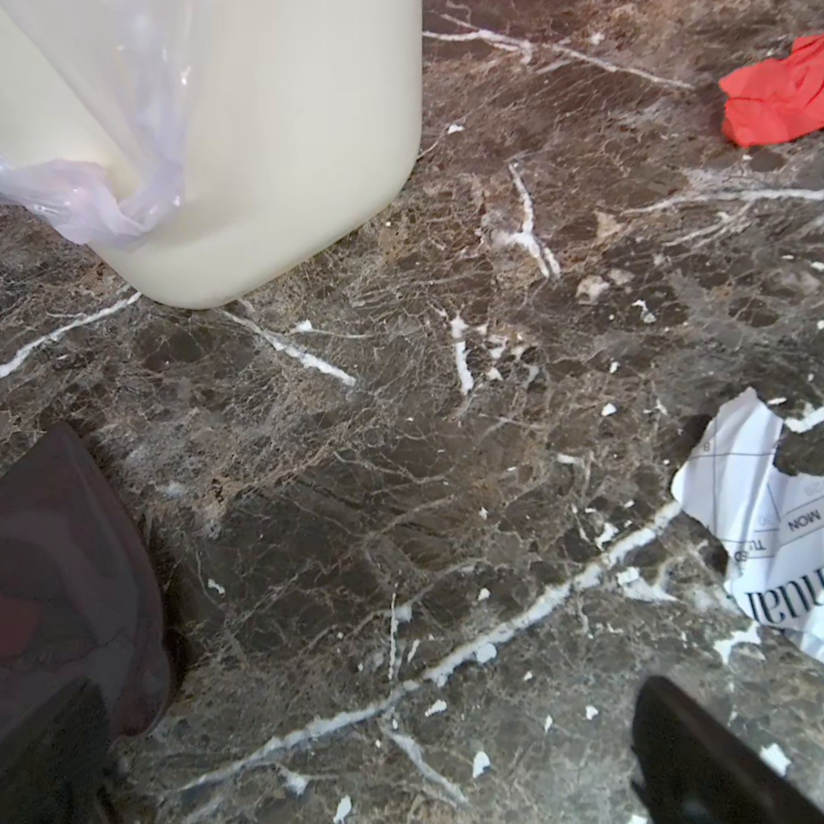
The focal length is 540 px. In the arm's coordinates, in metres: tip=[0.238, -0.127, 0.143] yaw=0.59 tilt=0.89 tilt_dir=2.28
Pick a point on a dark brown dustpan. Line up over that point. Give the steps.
Dark brown dustpan: pixel (24, 607)
Where the gripper would land: (406, 678)
Gap right in the picture ≈ -0.179 m
Gap up in the picture ≈ 0.027 m
Picture right, in the arm's axes = (cos(yaw), sin(yaw)) = (cos(0.59), sin(0.59)) = (0.831, 0.556)
Picture up, in the arm's axes = (-sin(yaw), cos(yaw)) = (-0.556, 0.831)
Move = gap right × picture right + gap up × picture up = -0.179 × (0.831, 0.556) + 0.027 × (-0.556, 0.831) = (-0.164, -0.077) m
Target = tip + move = (0.238, -0.127) + (-0.164, -0.077) = (0.074, -0.204) m
Length of the move = √((-0.164)² + (-0.077)²) = 0.181 m
Lined up already (within 0.02 m)? 0.181 ≥ 0.02, so no
